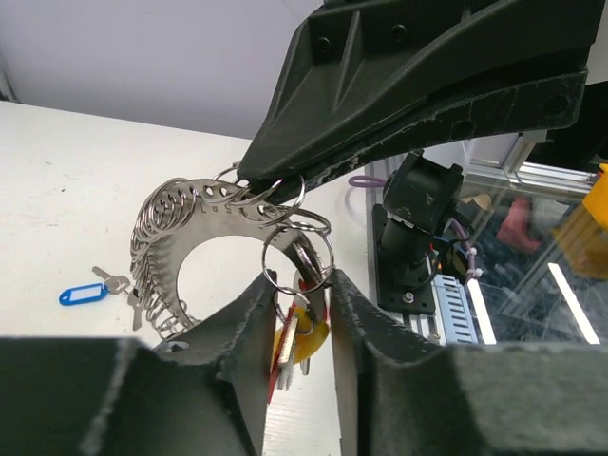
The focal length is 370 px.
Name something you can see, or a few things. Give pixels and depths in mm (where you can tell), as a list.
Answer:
- red-tagged key (277, 356): 127 mm
- keyring (176, 223)
- yellow-tagged key (309, 344): 139 mm

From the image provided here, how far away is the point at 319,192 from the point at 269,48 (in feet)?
0.866

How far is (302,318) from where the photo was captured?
5.30 inches

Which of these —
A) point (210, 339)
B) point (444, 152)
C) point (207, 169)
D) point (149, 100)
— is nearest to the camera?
point (210, 339)

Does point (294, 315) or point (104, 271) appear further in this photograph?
point (104, 271)

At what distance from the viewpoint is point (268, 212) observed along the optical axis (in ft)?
0.401

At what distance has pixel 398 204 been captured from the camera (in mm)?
423

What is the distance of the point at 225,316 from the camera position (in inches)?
3.71

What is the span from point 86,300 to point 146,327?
75 millimetres

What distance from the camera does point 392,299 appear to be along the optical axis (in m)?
0.453

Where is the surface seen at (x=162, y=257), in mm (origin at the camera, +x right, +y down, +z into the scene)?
(-60, 11, 157)

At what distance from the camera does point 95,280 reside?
42.4 cm

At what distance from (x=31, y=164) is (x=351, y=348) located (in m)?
0.657

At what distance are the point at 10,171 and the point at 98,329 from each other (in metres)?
0.335

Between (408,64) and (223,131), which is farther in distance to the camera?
(223,131)

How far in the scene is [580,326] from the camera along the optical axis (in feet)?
1.523

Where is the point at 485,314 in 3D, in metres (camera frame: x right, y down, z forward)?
(0.226, 0.103, 0.460)

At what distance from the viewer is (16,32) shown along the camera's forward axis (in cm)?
66.6
